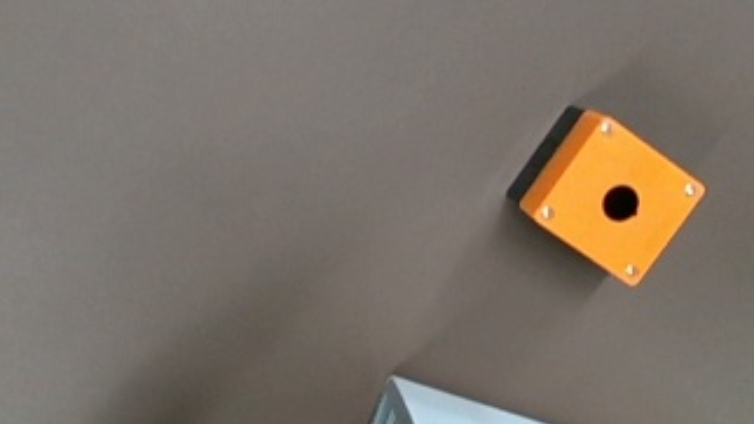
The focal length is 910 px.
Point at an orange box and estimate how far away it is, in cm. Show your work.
Position in the image: (595, 183)
Edges: (569, 244), (643, 141)
Span in the image = sqrt((643 - 569)^2 + (244 - 141)^2) = 127 px
Physical span: about 7.1 cm
Distance from the camera = focal length * physical span / span in the image = 910 * 7.1 / 127 = 50.9 cm
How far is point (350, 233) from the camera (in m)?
0.568
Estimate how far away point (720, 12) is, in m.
0.564
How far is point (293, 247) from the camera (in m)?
0.566
